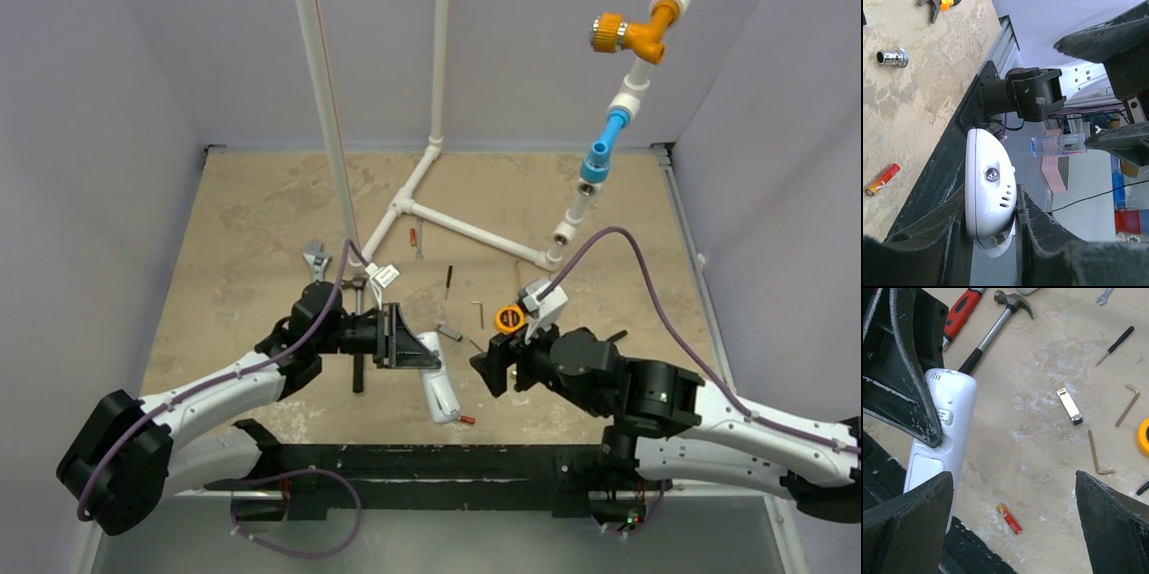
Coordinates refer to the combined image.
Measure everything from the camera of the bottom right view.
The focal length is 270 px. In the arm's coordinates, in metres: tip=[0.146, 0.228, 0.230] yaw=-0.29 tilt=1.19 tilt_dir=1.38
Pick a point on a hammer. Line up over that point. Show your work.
Hammer: pixel (994, 327)
Going straight down, the gripper lands at: (1053, 509)
Offset right in the image ≈ -0.079 m
Offset up in the image ≈ 0.288 m
Image right, in the arm's axes = (cos(yaw), sin(yaw)) = (cos(-0.29), sin(-0.29)) = (0.958, -0.286)
Image up, in the arm's axes = (-sin(yaw), cos(yaw)) = (0.286, 0.958)
Move = offset right × image right + offset up × image up = -0.079 × (0.958, -0.286) + 0.288 × (0.286, 0.958) = (0.007, 0.298) m
Goal = tip + move = (0.146, 0.228) + (0.007, 0.298) = (0.153, 0.526) m
Distance to move = √(0.007² + 0.298²) = 0.298 m
Lined up before moving (within 0.02 m)? 0.298 ≥ 0.02, so no
